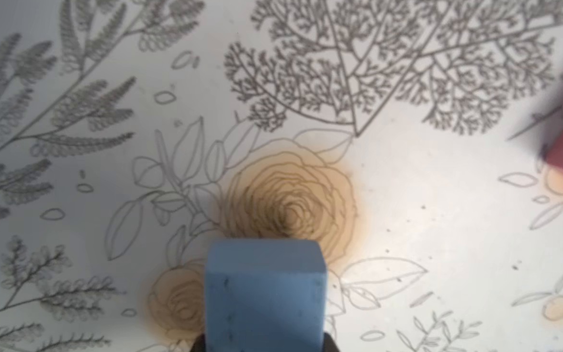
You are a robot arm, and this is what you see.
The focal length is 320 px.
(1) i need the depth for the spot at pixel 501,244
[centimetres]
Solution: 10.1 cm.
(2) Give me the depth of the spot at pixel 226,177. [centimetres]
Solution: 9.0 cm.
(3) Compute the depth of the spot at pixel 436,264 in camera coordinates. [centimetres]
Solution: 10.2 cm.
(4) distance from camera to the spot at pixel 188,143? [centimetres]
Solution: 8.6 cm.
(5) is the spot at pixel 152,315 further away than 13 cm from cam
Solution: Nope.
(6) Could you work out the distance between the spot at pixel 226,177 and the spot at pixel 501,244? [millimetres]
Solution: 82 mm.
